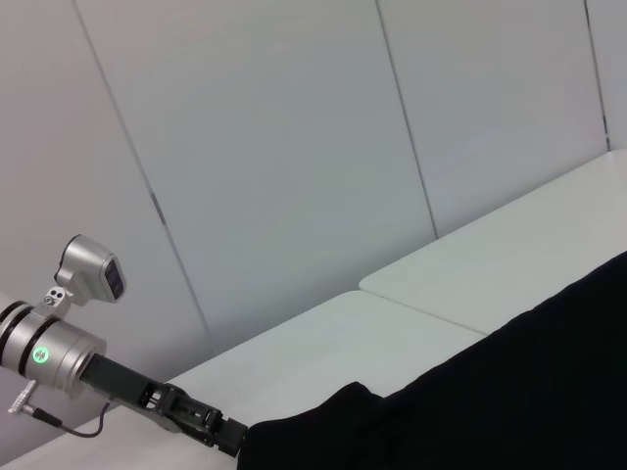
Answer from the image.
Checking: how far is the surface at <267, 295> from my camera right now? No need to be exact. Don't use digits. Eighty-seven centimetres.
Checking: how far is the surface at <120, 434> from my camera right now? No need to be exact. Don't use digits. Sixty-seven centimetres.
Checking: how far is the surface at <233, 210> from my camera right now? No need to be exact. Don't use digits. Eighty-three centimetres.
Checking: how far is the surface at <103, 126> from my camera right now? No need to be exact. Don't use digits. Seventy-five centimetres.
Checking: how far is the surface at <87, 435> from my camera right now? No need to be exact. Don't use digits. Sixty-nine centimetres.
